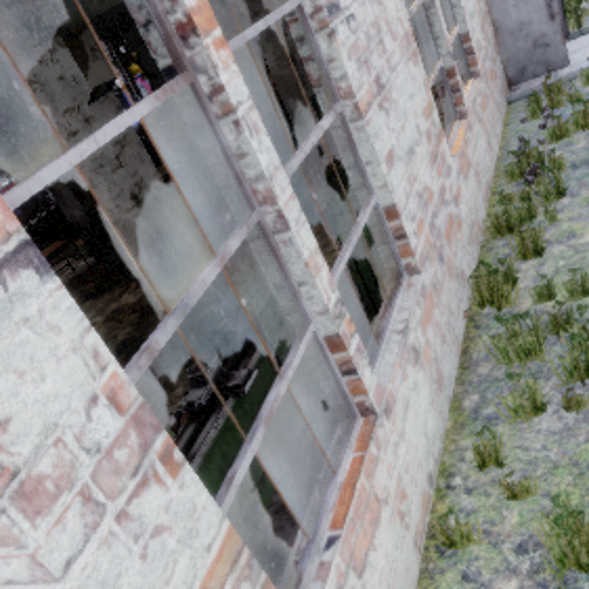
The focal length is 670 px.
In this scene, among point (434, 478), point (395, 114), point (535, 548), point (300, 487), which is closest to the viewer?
point (535, 548)

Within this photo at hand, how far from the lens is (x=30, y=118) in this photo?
15.2 metres

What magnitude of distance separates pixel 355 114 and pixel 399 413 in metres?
2.40

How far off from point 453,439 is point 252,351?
1.91 meters

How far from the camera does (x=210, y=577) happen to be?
2.59m

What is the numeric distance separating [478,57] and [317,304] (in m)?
8.59

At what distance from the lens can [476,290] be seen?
7185mm

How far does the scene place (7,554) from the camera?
199 cm

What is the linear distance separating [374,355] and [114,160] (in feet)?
13.4

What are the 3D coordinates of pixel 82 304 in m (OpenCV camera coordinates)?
(-4.25, 0.34, 13.92)

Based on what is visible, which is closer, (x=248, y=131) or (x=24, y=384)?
(x=24, y=384)

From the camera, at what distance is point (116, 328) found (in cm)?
1180

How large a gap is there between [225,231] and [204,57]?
34.0 ft

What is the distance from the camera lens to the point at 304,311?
420 centimetres

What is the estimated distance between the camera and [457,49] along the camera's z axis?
440 inches

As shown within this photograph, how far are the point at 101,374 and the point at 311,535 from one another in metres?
1.86

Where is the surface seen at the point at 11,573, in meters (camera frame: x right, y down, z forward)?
(-0.90, 0.89, 2.05)

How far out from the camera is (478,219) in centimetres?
895

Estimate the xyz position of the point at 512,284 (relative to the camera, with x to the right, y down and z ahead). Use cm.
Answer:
(236, -6, 727)

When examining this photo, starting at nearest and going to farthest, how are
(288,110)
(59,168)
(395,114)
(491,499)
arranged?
(59,168) < (491,499) < (395,114) < (288,110)

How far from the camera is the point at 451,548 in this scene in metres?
4.58

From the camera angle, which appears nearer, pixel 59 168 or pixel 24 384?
pixel 24 384

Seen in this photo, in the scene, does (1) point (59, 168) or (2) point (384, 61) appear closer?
(1) point (59, 168)
